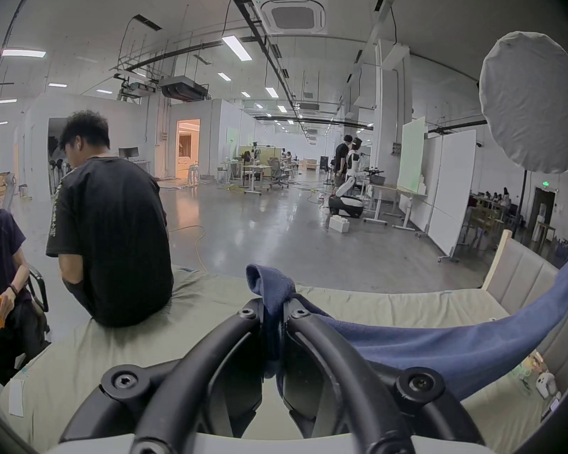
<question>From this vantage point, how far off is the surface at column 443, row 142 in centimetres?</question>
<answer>244 cm.</answer>
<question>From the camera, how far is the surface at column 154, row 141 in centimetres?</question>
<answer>561 cm.</answer>
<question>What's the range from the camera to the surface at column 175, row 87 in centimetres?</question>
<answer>465 cm.</answer>
